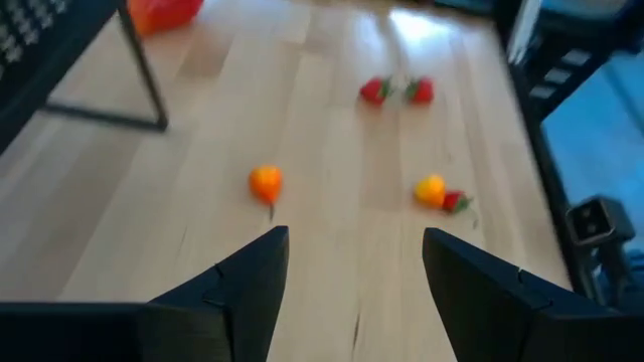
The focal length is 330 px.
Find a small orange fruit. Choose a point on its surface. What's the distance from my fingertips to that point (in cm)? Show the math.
Where the fingertips would meet: pixel (355, 241), depth ~ 11.0 cm
Small orange fruit: pixel (265, 179), depth ~ 30.9 cm
Ahead = object depth - fingertip depth = 30.9 - 11.0 = 19.9 cm
Right of the fingertips ~ -6.7 cm
Down from the fingertips ~ -2.4 cm
Total distance = sqrt(ahead**2 + right**2 + down**2) = sqrt(19.9**2 + (-6.7)**2 + (-2.4)**2) = 21.1 cm
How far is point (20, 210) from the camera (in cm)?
27.9
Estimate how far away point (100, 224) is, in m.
0.285
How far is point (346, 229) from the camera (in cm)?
32.6
